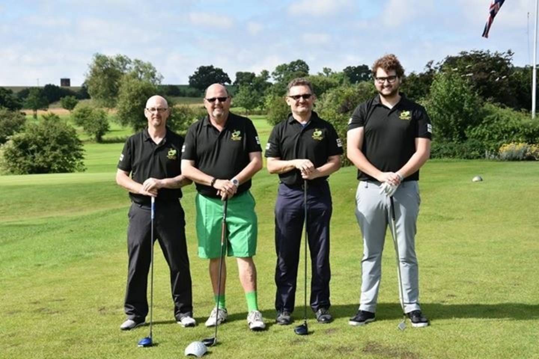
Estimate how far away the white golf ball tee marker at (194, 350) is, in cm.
453.5
